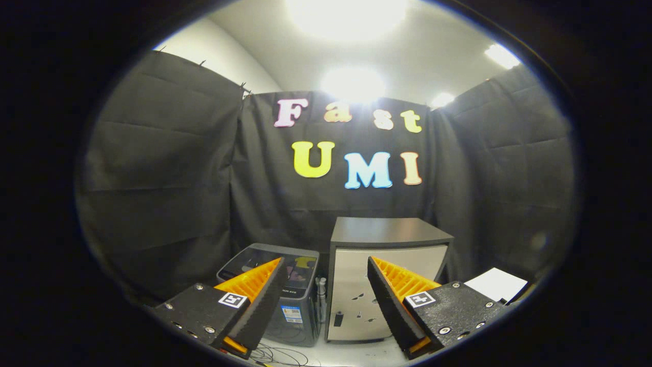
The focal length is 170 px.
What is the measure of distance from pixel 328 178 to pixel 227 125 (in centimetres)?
94.6

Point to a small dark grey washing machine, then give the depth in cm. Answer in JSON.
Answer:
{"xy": [298, 301], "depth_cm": 44.5}

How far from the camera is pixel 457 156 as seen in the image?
998 mm

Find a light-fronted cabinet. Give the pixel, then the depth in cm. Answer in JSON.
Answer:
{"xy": [358, 279], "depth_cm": 44.1}

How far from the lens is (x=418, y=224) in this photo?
602 millimetres

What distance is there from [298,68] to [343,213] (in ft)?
8.077

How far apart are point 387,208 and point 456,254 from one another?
0.714 metres

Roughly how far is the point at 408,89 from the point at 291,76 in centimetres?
200.6

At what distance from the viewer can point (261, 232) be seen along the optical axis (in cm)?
113.5

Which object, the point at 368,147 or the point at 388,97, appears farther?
the point at 388,97

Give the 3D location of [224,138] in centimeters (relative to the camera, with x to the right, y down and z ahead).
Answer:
(-76.1, -39.2, 105.4)

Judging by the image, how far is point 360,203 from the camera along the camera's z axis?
123.2cm

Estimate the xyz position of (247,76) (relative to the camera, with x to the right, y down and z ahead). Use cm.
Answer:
(-85.5, -134.5, 130.0)

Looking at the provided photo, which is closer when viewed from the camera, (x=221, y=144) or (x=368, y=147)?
(x=221, y=144)

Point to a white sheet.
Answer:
[494,284]

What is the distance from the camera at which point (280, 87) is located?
2.378 meters

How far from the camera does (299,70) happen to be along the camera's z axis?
200.4cm

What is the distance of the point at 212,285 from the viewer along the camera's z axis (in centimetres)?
70.5

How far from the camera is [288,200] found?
122.8 cm

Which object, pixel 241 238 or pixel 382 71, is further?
pixel 382 71
